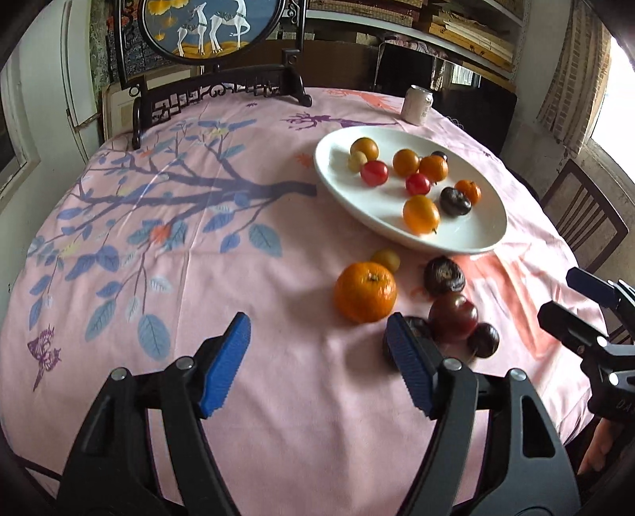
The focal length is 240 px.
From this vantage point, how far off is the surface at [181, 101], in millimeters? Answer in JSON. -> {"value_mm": 382}
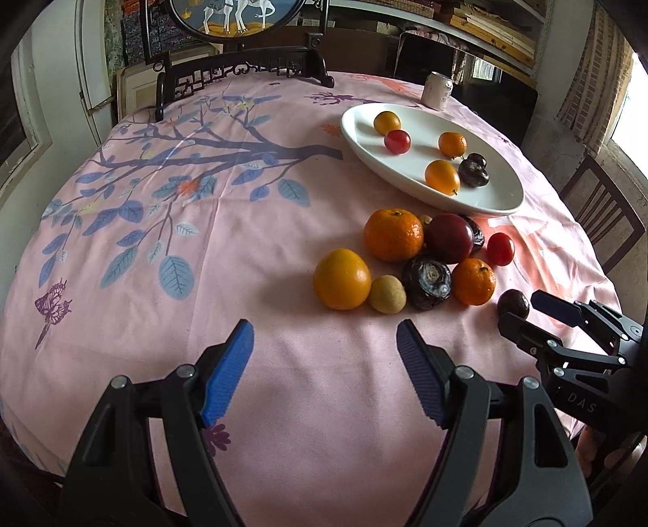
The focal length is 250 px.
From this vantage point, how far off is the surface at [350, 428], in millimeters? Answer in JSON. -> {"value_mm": 114}
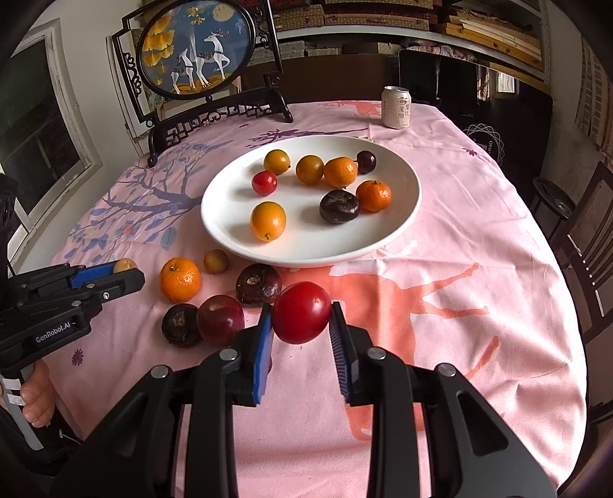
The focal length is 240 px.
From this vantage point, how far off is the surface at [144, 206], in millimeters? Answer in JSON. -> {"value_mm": 352}
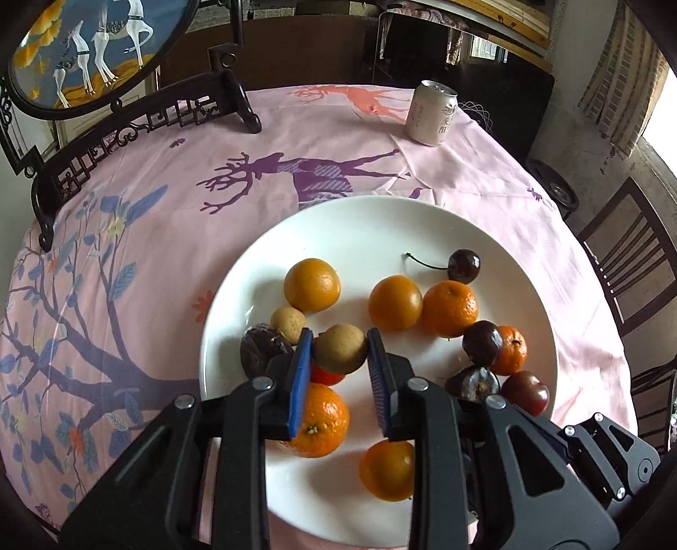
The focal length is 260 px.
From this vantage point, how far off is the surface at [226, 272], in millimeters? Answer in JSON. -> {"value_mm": 192}
